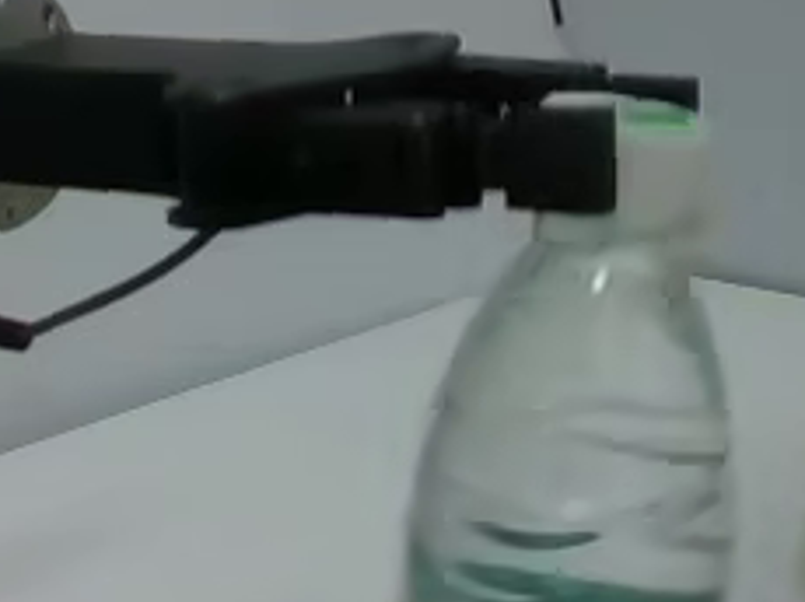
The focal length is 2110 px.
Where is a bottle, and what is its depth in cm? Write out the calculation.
Pixel: (572, 495)
Edge pixels: (415, 526), (725, 554)
Span in pixels = sqrt((725 - 415)^2 + (554 - 526)^2) = 311 px
Real span: about 5.4 cm
Depth = focal length * real span / span in pixels = 2110 * 5.4 / 311 = 36.6 cm
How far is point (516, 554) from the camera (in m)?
0.356
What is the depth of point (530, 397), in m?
0.365
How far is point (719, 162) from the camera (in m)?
0.935
